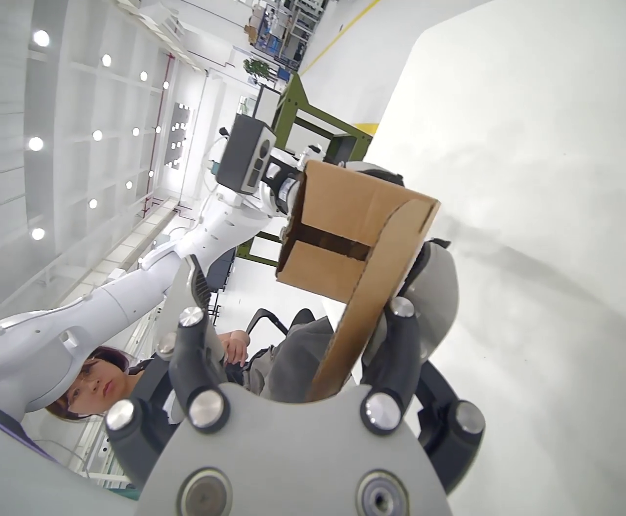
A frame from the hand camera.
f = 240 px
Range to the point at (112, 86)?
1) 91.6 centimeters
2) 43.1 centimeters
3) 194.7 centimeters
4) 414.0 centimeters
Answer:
4
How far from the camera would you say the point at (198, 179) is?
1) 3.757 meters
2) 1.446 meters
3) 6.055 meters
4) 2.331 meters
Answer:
3
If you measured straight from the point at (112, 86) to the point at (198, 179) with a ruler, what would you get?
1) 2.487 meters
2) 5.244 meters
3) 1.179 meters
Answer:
1
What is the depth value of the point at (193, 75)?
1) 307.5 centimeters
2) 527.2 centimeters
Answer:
2
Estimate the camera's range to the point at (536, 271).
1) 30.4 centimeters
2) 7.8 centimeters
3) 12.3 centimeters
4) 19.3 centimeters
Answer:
4
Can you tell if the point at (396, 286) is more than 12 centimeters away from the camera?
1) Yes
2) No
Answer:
2
